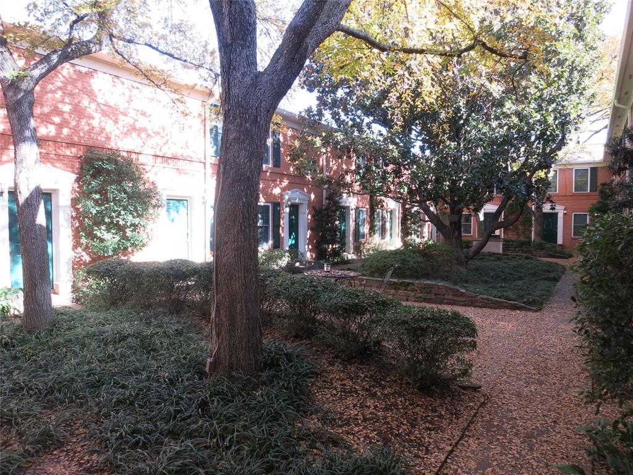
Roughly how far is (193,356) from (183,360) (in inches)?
4.2

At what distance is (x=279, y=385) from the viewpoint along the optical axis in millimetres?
3922

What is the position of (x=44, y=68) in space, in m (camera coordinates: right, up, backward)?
(-3.98, 2.46, -6.02)

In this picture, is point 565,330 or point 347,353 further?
point 565,330

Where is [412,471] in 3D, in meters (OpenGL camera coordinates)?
(0.68, -1.66, -2.92)

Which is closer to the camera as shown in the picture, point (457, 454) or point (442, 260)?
point (457, 454)

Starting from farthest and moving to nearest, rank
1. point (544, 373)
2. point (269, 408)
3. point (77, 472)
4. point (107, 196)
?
point (107, 196)
point (544, 373)
point (269, 408)
point (77, 472)

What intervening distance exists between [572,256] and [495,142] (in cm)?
1295

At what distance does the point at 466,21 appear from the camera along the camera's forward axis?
5.99 m

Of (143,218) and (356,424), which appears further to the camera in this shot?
(143,218)

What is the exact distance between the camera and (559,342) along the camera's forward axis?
6.33 metres

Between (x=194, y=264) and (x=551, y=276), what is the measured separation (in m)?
11.3

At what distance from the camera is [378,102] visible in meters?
13.6

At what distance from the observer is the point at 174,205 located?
38.7ft

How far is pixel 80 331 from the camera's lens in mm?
5578

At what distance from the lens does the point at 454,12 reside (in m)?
6.15

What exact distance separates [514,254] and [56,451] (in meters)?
21.5

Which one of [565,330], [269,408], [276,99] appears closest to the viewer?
[269,408]

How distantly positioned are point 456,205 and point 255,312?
11346 mm

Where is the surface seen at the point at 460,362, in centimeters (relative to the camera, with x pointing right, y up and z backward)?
(145, -126, -414)

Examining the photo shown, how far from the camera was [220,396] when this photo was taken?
3.69m

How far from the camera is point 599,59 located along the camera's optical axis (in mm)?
12477

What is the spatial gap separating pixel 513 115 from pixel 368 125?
468 cm
